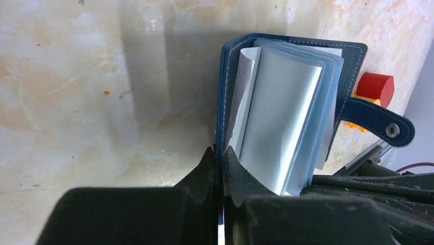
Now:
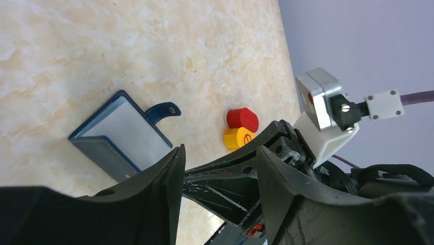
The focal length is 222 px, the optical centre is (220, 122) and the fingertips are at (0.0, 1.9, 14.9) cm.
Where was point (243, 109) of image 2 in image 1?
[390, 78]
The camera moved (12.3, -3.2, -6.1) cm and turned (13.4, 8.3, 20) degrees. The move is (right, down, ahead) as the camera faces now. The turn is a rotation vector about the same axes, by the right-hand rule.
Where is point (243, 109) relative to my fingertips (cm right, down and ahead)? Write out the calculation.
Same point in image 1: (390, 78)
Lens distortion: small
Corrected for the turn = (390, 78) rotated by (-13.4, -8.3, -20) degrees = (325, 88)
Disparity in x = 325 - 243 = 82 px
Pixels from centre = 325 - 220 = 105 px
Depth = (focal length × move right - pixels from centre × move ahead) / disparity = (222 × 12.3 - 105 × (-6.1)) / 82 = (2730.6 - (-640.5)) / 82 = 3371.1 / 82 = 41.1 cm
Right of the camera = (x - centre x) × depth / focal length = (243 - 220) × 41.1 / 222 = 4.3 cm
Down from the camera = (y - centre y) × depth / focal length = (109 - 122) × 41.1 / 222 = -2.4 cm
From the fingertips = (right, down, depth) - fingertips = (4.3, -2.4, 41.1) - (0.0, 1.9, 14.9) = (4.3, -4.3, 26.2) cm
Between the fingers? no
